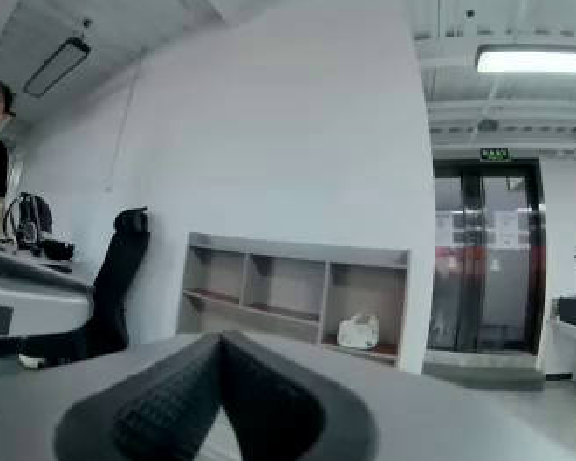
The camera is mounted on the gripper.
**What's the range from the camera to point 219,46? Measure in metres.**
1.43 meters

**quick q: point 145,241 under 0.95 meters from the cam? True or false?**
false

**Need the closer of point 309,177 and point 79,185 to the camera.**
point 309,177

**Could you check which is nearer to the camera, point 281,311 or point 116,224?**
point 281,311

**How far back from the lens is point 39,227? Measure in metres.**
1.29 meters

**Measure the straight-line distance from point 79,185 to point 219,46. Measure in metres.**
1.66 meters

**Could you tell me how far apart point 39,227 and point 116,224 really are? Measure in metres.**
0.65 meters

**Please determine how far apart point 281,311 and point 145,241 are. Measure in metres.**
0.76 meters

